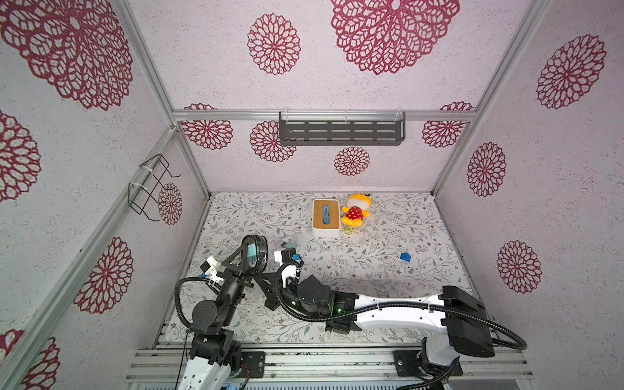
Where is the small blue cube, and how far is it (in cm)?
(405, 256), 100.7 cm
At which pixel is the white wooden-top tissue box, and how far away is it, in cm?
(326, 212), 111.1 cm
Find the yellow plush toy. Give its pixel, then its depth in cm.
(356, 210), 108.4 cm
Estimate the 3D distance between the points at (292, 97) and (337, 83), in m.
0.171
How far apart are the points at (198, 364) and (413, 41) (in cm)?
109.4
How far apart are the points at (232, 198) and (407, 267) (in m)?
0.870
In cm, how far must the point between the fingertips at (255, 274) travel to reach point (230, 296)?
8.1
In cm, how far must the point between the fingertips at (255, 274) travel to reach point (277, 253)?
11.3
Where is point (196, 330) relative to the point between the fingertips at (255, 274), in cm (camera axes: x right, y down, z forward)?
-9.8, 8.9, -13.0
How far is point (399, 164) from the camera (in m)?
1.165
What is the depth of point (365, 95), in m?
0.908
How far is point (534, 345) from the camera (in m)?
0.735
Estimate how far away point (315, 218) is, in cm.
106.5
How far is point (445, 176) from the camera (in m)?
1.177
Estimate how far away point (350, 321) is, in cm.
51.7
